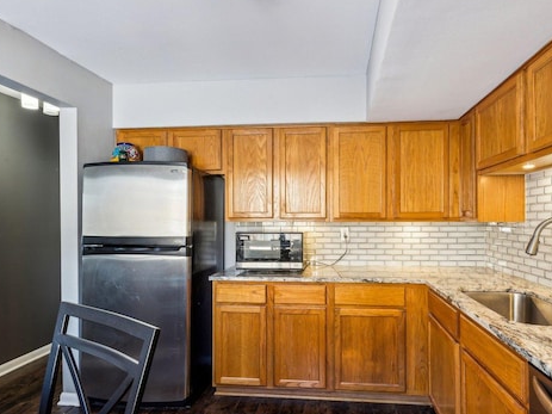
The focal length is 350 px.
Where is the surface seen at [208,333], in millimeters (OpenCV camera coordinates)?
(-532, 1009, 2801)

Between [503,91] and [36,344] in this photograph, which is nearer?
[503,91]

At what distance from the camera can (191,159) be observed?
2994 mm

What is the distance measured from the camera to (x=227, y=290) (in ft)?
8.58

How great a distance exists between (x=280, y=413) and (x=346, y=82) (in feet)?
8.16

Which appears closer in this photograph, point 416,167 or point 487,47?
point 487,47

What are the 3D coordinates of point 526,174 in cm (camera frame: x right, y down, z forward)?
(172, -22, 225)

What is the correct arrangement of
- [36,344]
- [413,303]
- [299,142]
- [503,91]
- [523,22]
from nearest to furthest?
[523,22] < [503,91] < [413,303] < [299,142] < [36,344]

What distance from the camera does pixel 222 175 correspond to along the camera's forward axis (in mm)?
3008

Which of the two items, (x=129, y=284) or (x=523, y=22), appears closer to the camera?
(x=523, y=22)

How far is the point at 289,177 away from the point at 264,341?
1.28m

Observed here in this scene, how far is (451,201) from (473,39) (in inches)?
55.7

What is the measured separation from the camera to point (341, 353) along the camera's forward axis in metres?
2.43

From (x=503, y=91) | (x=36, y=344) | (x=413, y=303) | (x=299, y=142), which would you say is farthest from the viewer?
(x=36, y=344)

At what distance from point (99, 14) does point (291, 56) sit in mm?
1164

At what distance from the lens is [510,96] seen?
1850 mm

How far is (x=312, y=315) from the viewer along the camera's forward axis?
249 cm

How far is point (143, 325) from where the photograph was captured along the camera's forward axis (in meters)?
0.95

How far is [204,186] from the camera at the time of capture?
9.53 feet

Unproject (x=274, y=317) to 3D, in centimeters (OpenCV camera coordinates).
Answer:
(0, 82, 254)

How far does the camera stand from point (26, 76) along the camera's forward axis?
7.65 feet

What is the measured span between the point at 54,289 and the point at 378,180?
129 inches

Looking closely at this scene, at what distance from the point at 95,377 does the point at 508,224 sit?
320cm
